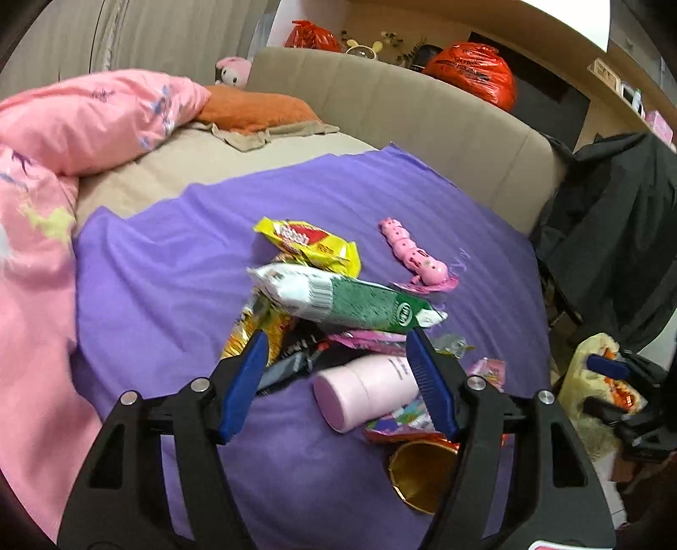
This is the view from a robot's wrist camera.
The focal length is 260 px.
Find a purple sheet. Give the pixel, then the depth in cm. x=169, y=275, 22.2 centimeters
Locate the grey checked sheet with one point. I can't tell, because I don't see any grey checked sheet.
